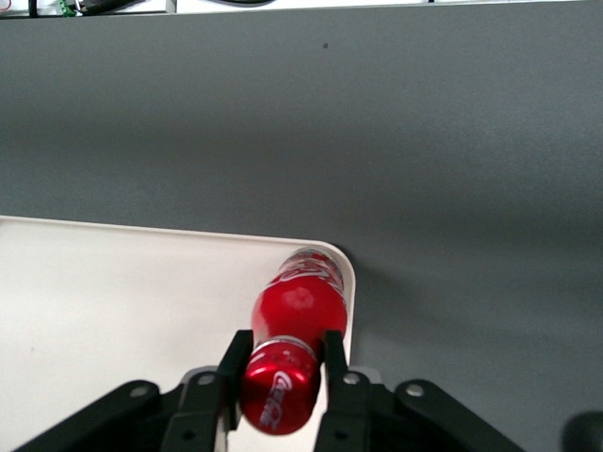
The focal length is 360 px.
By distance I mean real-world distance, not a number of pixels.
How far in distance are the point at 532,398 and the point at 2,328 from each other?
1.589 feet

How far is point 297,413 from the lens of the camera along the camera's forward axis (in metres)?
0.12

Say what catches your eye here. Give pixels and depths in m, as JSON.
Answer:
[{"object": "tray", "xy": [113, 301], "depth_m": 0.338}, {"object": "bottle", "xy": [300, 311], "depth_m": 0.159}]

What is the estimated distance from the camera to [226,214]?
0.32m

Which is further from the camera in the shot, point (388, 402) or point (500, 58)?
point (500, 58)

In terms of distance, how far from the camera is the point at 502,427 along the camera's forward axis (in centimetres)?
29.6

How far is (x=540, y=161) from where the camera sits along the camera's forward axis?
0.959 feet

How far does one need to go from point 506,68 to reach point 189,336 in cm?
35.6

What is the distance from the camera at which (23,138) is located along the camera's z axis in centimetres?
34.6

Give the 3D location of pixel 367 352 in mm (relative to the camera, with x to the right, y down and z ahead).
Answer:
(53, 108, 310)

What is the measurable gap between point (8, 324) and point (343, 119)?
0.37m

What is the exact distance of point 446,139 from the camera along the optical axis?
301mm

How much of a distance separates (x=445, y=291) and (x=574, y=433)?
0.15 meters

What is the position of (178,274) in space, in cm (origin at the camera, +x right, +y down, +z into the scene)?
(-11.6, 4.4, 33.0)

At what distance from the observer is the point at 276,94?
31.7 centimetres

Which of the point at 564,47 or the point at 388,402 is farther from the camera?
the point at 564,47

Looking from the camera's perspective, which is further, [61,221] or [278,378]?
[61,221]

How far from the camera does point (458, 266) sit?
301 mm
